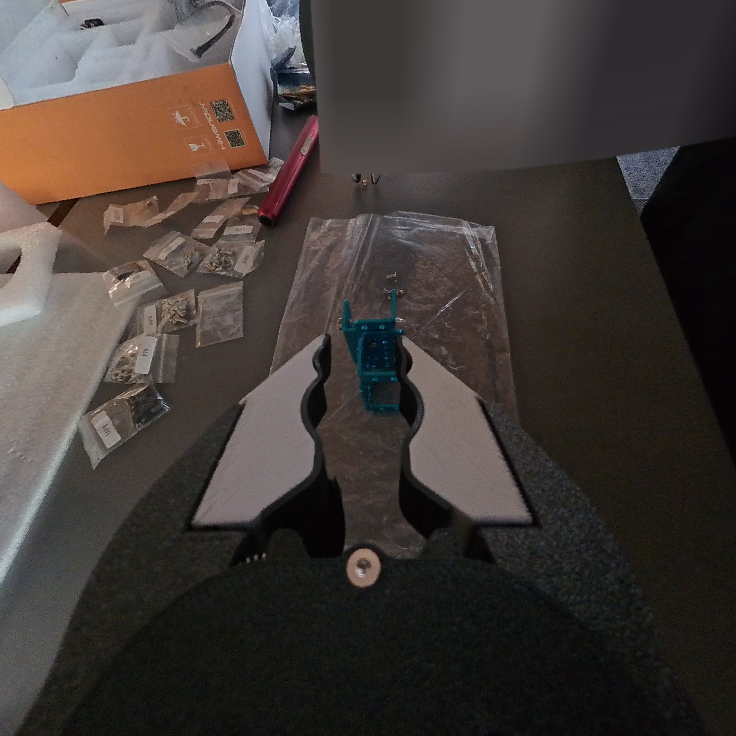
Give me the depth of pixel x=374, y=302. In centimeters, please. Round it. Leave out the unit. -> 25
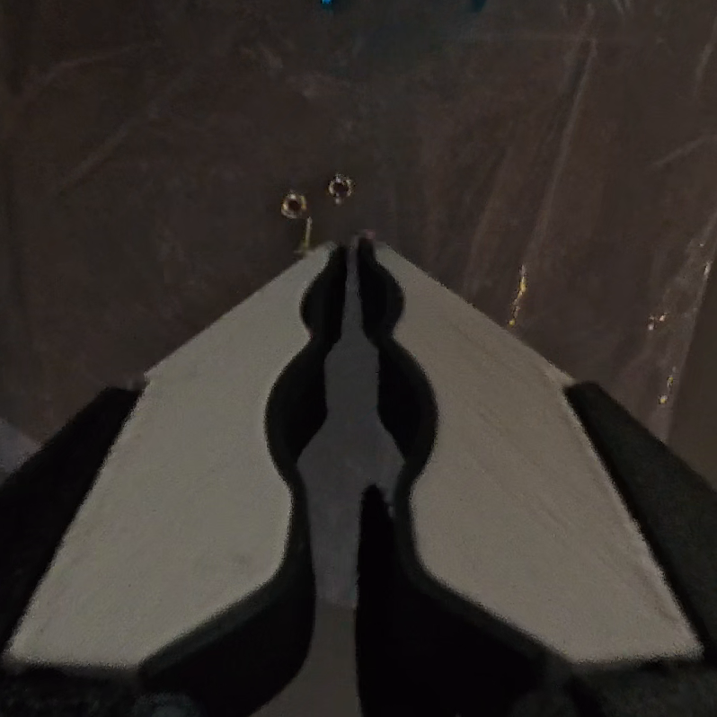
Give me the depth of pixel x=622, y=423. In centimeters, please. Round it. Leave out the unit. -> 9
